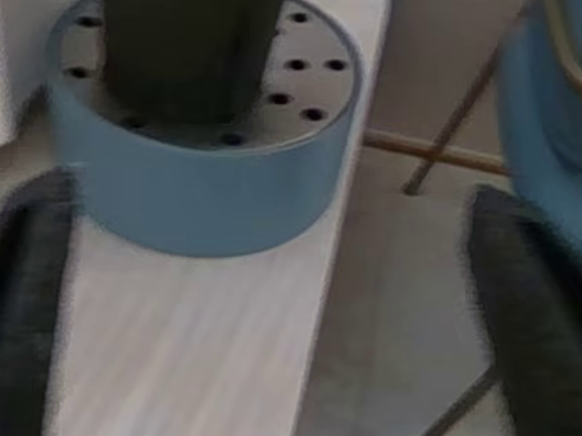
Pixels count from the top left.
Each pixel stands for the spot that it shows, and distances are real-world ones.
* **range the spot at pixel column 543, row 347 to the spot at pixel column 357, row 389:** 44 inches
* **the spot at pixel column 18, row 122 camera distance:** 14 inches
* **the spot at pixel column 417, row 233 or the spot at pixel column 135, row 136 farther away:** the spot at pixel column 417, row 233
* **nearest pick (the spot at pixel column 543, row 347, the spot at pixel column 136, row 81):** the spot at pixel column 543, row 347
* **Distance (the spot at pixel column 417, row 233, the spot at pixel column 136, row 81):** 45 inches
* **3D dist the spot at pixel column 296, row 329 to the spot at pixel column 135, row 136:** 4 inches
* **how much farther the spot at pixel column 357, row 389 is than the spot at pixel column 296, row 329:** 34 inches
